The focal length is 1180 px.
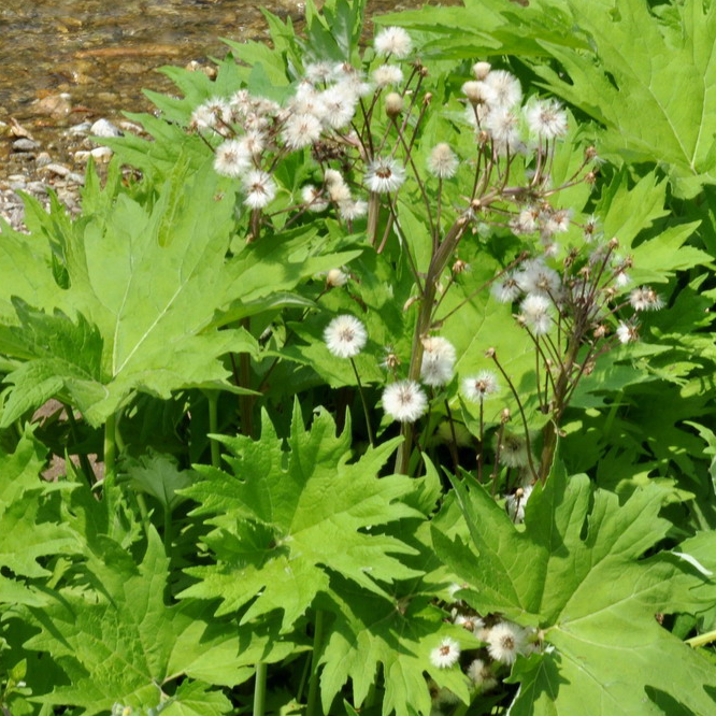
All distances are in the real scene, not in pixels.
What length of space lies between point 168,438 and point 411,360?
0.60 metres

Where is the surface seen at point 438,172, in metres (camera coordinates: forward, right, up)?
(1.96, 0.13, 0.31)

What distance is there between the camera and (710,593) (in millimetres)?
1758

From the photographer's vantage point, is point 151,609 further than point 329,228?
No

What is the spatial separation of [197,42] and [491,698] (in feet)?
16.5

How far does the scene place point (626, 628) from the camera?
68.8 inches

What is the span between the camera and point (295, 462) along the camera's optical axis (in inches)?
71.3

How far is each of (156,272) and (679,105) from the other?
1.21 meters

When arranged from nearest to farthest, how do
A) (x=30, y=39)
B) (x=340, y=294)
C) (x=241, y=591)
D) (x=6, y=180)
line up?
(x=241, y=591)
(x=340, y=294)
(x=6, y=180)
(x=30, y=39)

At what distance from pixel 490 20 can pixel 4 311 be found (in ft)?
4.26

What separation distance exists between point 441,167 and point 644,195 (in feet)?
1.79

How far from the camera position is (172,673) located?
1783mm

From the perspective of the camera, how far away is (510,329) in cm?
216

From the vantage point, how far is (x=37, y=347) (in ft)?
6.02

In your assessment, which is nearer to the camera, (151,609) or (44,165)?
(151,609)

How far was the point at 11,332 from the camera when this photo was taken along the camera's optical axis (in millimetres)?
1798

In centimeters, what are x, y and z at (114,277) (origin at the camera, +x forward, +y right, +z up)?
(201, -42, 14)

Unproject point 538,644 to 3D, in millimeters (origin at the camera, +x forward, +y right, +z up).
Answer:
(1760, 268, -427)

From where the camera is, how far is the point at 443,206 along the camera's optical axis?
7.72ft

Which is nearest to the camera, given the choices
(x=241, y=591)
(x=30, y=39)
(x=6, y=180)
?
(x=241, y=591)

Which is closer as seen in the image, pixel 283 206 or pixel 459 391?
pixel 459 391

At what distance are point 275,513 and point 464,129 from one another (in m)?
1.11

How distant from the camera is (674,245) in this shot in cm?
225
